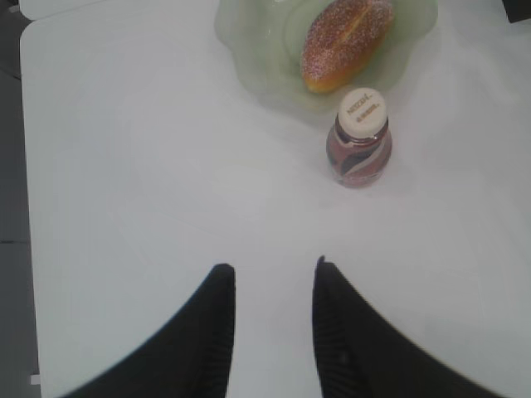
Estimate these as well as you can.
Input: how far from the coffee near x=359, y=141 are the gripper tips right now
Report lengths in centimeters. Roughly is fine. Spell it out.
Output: nineteen centimetres
